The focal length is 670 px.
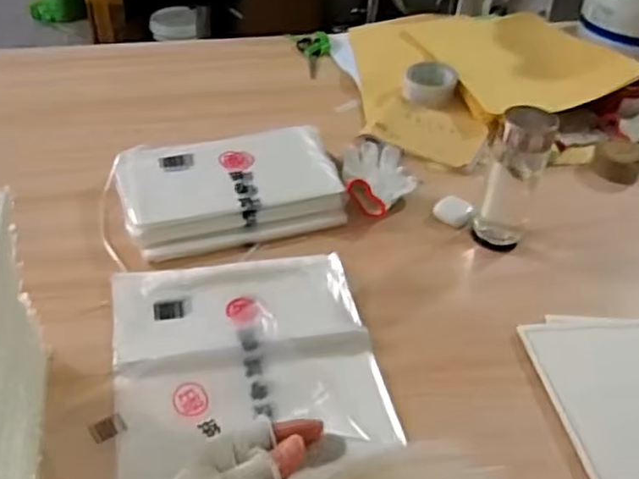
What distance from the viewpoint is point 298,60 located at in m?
1.321

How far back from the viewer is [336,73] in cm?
127.6

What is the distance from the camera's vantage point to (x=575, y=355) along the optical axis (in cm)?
78.9

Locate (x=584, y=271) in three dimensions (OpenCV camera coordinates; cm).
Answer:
(35.1, 4.2, 94.1)

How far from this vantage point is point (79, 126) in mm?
1136

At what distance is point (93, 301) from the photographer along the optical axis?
811 mm

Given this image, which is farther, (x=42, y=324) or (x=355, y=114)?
(x=355, y=114)

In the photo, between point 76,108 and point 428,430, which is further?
point 76,108

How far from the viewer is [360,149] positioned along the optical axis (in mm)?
1076

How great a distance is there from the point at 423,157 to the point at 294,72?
36.7cm

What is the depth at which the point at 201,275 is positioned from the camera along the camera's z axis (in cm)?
84.1

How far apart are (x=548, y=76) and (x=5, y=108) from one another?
3.100ft

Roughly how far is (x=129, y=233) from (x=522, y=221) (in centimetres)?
53.0

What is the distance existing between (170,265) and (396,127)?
1.549 feet

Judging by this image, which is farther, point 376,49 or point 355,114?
point 376,49

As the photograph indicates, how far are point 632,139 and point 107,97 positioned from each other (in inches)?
35.26

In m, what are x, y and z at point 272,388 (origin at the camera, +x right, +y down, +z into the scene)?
(-0.053, 0.163, 0.730)

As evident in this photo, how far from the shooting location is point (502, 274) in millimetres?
939

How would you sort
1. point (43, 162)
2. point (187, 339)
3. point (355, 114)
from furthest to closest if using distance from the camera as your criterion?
point (355, 114) → point (43, 162) → point (187, 339)

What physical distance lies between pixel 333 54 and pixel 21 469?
99.3cm

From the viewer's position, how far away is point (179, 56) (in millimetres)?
1333

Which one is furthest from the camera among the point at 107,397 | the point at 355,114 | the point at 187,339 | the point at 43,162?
the point at 355,114

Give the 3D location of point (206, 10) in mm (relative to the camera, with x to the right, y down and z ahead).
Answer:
(-416, -846, 2405)
